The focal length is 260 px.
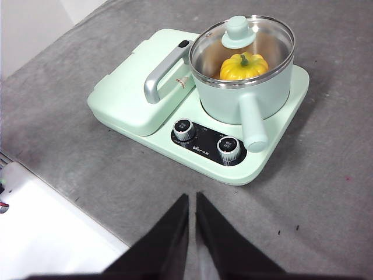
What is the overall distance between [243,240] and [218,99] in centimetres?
32.2

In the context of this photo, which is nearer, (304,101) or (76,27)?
(304,101)

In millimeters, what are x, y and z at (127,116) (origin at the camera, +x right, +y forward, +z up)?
(-109, 449, 39)

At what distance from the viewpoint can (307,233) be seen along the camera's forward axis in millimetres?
356

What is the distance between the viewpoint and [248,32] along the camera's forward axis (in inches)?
14.58

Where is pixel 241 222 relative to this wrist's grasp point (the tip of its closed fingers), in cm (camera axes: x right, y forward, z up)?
(7.3, 26.1, -9.2)

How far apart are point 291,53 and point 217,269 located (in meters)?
0.35

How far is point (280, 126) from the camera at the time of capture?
1.327ft

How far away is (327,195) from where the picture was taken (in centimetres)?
38.0

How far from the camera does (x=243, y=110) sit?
0.36m

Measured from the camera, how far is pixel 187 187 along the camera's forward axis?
43.9cm

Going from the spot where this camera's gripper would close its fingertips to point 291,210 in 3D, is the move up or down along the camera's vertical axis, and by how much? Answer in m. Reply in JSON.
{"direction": "down", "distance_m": 0.073}

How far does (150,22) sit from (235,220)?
0.66 meters

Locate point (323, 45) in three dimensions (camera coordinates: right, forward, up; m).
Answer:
(0.284, 0.569, 0.202)

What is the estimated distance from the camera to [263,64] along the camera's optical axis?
424 millimetres

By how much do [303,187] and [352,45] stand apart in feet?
1.15

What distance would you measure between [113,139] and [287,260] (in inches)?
15.06

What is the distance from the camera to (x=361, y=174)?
386 mm

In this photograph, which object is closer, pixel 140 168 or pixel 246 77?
pixel 246 77

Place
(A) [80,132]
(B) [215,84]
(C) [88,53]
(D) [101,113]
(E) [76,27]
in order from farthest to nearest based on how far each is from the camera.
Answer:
(E) [76,27] > (C) [88,53] > (A) [80,132] > (D) [101,113] > (B) [215,84]

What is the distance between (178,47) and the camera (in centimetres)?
46.7

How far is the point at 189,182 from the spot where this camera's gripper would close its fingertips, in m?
0.32

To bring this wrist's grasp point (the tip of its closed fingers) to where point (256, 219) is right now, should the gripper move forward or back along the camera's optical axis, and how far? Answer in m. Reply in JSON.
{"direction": "forward", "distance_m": 0.259}

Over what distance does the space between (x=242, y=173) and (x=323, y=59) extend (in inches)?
13.33

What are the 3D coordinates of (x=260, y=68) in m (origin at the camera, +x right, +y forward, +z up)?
(0.110, 0.419, 0.112)

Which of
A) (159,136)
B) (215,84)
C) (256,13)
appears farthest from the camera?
(256,13)

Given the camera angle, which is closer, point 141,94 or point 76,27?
point 141,94
